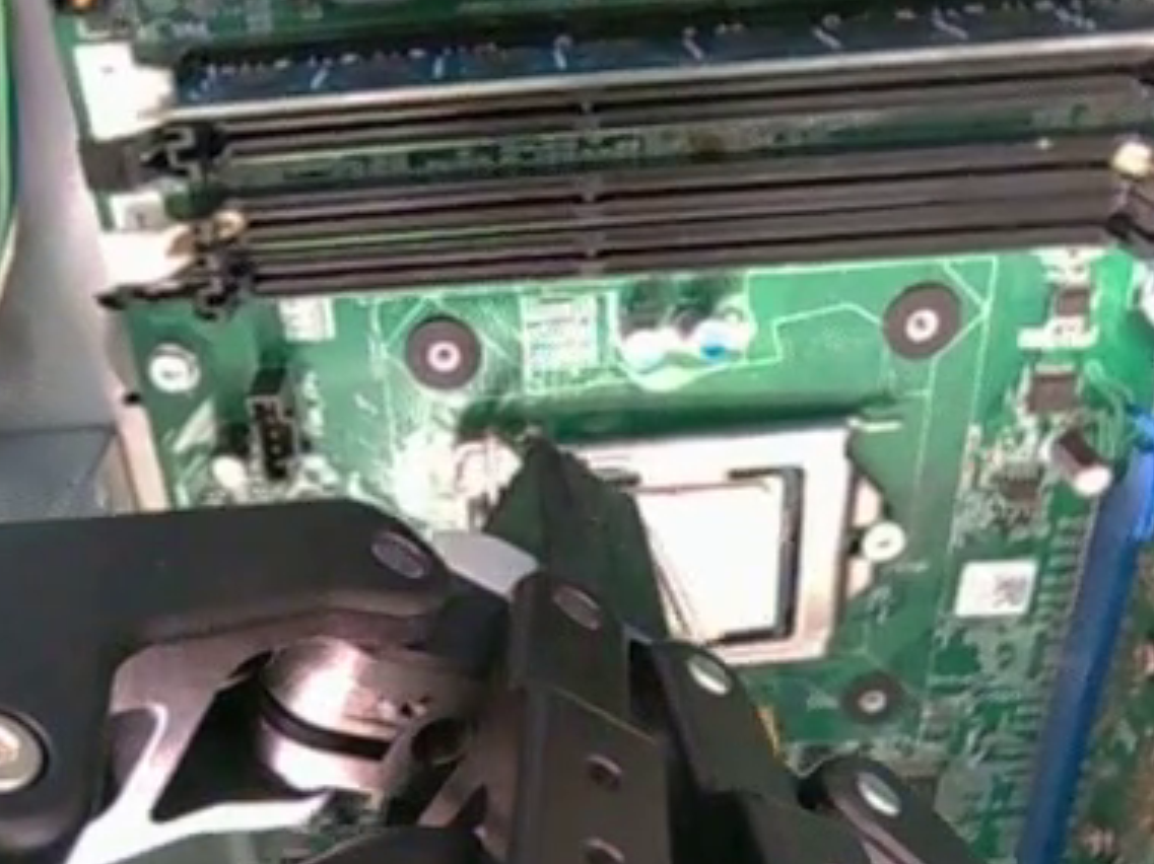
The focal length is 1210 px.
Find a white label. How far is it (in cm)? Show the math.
Location: (1000, 585)
Endpoints: (957, 588), (1033, 588)
Apparent span = 1033 - 957 = 76 px
Physical span ≈ 1.4 cm
Depth = focal length × physical span / apparent span = 1210 × 1.4 / 76 = 22.3 cm
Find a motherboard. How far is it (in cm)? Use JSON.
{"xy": [863, 217], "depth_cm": 17.5}
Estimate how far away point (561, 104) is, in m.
0.164
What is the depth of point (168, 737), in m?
0.101
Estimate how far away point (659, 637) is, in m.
0.138
